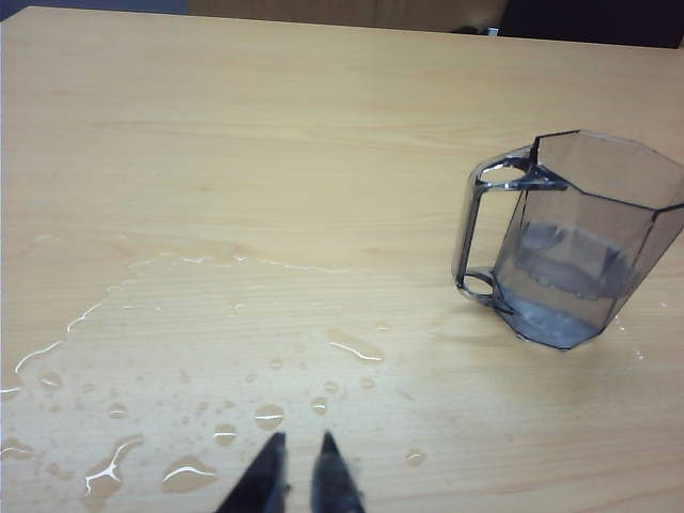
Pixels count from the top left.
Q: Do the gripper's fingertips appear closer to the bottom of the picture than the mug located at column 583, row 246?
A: Yes.
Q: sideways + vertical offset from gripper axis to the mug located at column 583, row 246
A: It's 122 mm right and 32 mm down.
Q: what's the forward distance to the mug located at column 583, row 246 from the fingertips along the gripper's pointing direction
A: 149 mm or so.
